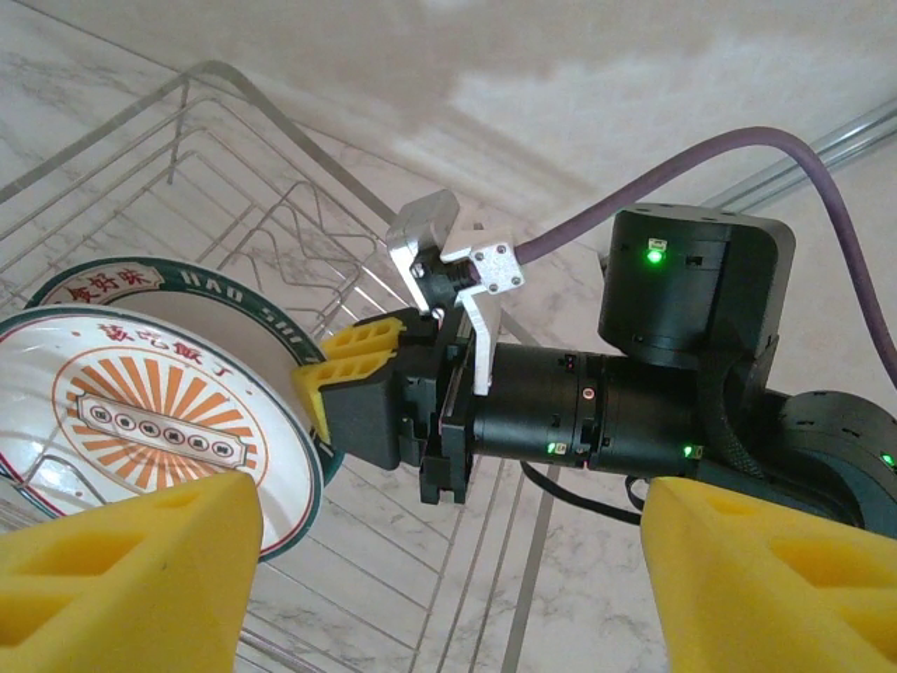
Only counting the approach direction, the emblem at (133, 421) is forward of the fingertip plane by 6 inches.
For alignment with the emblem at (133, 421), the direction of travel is left.
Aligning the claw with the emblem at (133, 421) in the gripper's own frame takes 6 inches to the left and 4 inches down.
